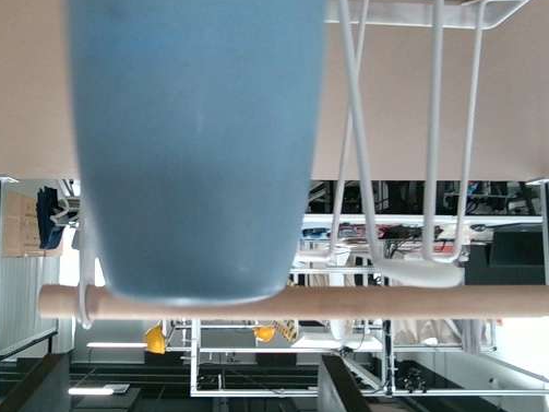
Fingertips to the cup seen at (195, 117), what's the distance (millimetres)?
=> 103 mm, roughly.
